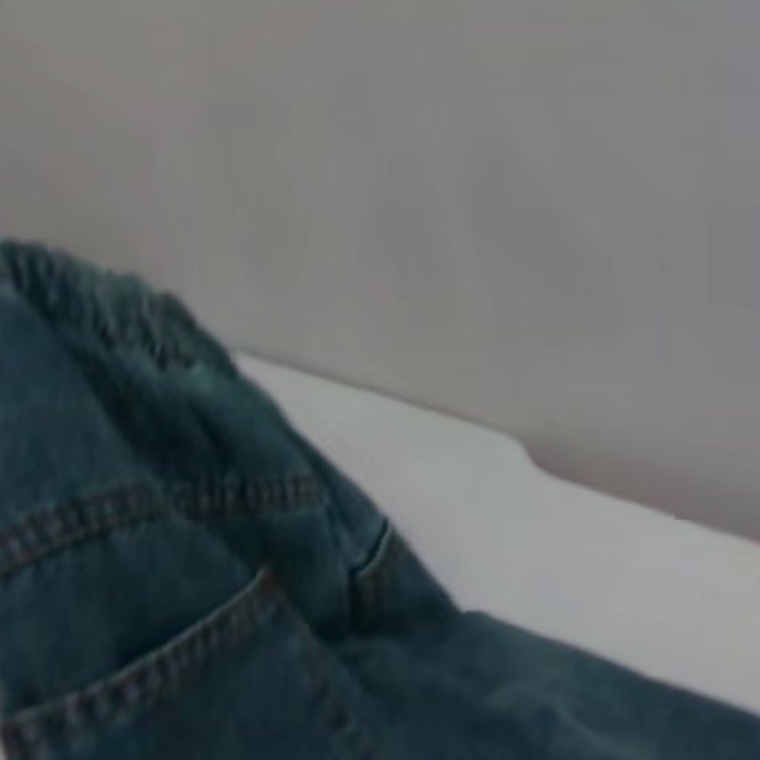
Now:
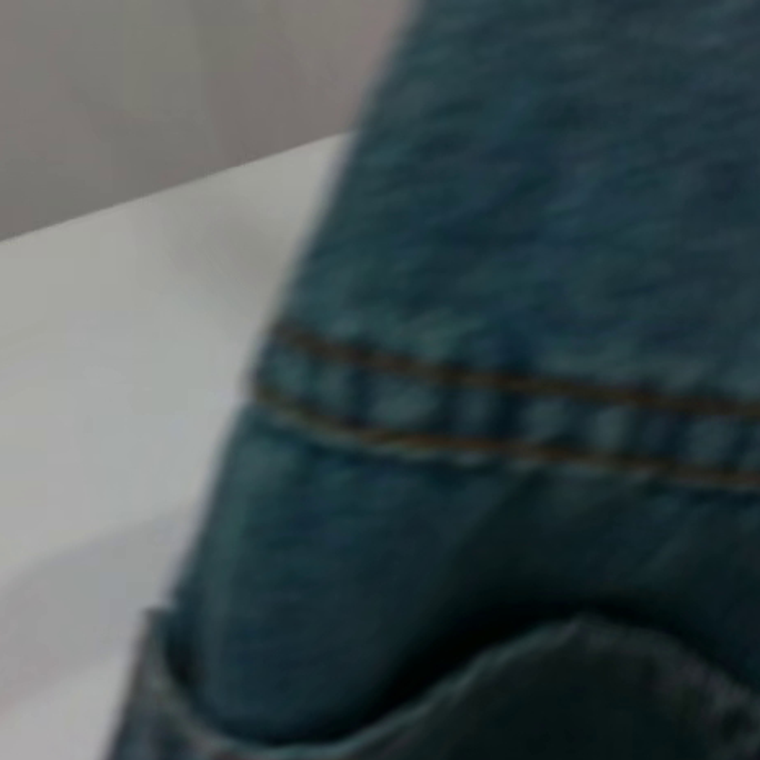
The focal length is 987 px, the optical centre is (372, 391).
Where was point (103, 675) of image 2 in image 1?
out of view
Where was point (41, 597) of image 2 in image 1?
out of view
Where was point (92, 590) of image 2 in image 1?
out of view
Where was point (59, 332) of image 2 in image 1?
out of view
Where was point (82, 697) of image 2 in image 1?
out of view
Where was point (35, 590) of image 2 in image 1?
out of view
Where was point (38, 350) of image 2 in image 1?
out of view
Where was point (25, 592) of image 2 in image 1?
out of view
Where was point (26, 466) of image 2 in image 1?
out of view
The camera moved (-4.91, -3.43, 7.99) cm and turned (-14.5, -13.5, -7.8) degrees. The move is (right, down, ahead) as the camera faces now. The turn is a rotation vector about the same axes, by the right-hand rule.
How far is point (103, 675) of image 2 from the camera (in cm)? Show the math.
Same point in image 1: out of view, so can't triangulate
Estimated depth ≈ 30.4 cm
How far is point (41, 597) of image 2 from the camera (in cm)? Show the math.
Same point in image 1: out of view, so can't triangulate
Estimated depth ≈ 33.8 cm
